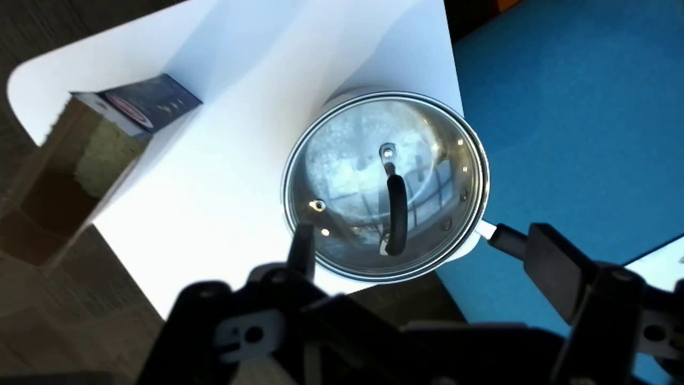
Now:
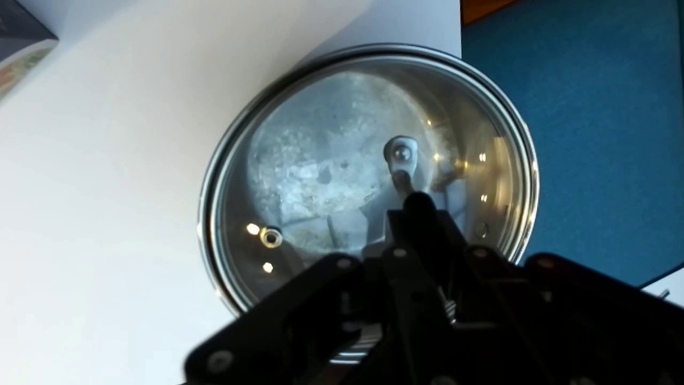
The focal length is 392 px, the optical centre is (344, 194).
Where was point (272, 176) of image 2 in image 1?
[323, 170]
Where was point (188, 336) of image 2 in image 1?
hidden
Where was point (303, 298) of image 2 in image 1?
on the gripper
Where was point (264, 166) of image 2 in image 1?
[317, 164]
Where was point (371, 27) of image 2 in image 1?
[379, 64]
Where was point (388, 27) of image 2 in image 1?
[390, 62]
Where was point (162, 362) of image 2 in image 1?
hidden
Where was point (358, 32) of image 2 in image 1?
[370, 69]
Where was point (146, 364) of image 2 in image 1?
hidden
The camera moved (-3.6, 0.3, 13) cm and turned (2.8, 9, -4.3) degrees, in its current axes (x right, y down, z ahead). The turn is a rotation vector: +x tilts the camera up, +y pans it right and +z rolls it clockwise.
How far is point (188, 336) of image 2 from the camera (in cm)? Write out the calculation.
Match in image 1: hidden, so can't triangulate
Estimated depth ≈ 31.7 cm
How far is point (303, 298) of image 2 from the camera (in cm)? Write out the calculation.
Match in image 1: it moves with the camera, so can't triangulate
Estimated depth ≈ 10.3 cm
